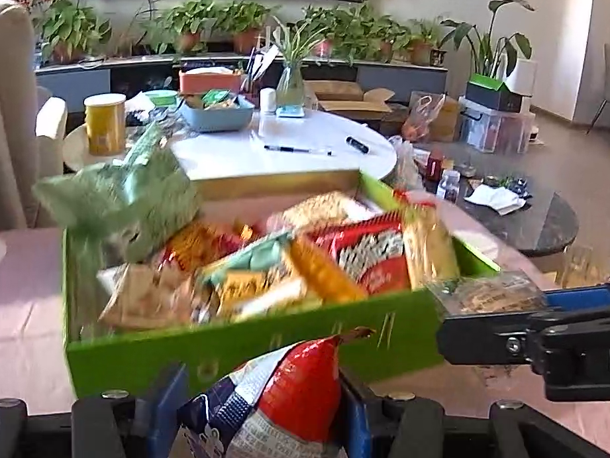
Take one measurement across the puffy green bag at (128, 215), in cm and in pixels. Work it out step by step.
Real span ≈ 8.0 cm
Endpoints: (101, 162), (150, 258)
Span in the image = √((150 − 101)² + (258 − 162)²) = 108 px
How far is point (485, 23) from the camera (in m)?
2.94
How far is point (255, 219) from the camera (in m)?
0.44
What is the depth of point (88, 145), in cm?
104.3
